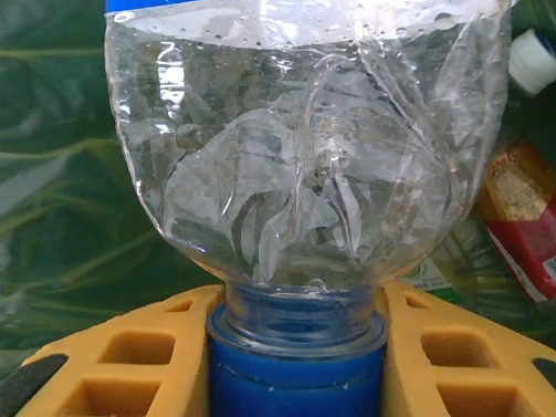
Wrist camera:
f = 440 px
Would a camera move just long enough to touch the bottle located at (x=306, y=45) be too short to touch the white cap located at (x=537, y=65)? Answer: Yes.
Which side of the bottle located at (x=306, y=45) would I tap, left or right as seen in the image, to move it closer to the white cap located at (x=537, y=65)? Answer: Left.
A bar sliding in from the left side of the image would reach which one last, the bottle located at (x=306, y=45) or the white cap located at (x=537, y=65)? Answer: The white cap.
